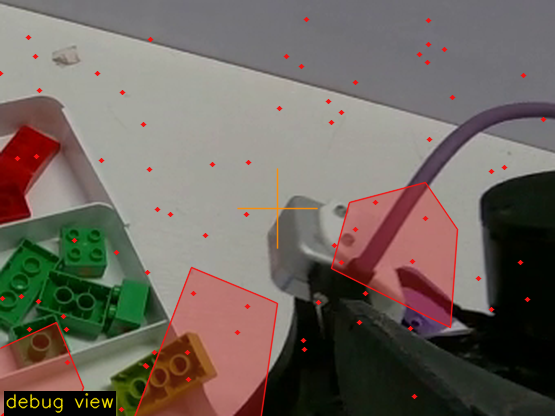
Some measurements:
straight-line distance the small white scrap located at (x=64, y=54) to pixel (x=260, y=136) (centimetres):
20.2
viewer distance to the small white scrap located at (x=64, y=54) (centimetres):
58.8
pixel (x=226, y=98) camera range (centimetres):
64.3
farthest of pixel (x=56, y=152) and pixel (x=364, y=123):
pixel (x=364, y=123)
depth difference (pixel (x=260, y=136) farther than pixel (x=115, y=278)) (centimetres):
16.3
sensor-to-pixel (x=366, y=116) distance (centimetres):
71.7
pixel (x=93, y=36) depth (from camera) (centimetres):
61.8
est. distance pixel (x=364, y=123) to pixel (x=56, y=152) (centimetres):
34.0
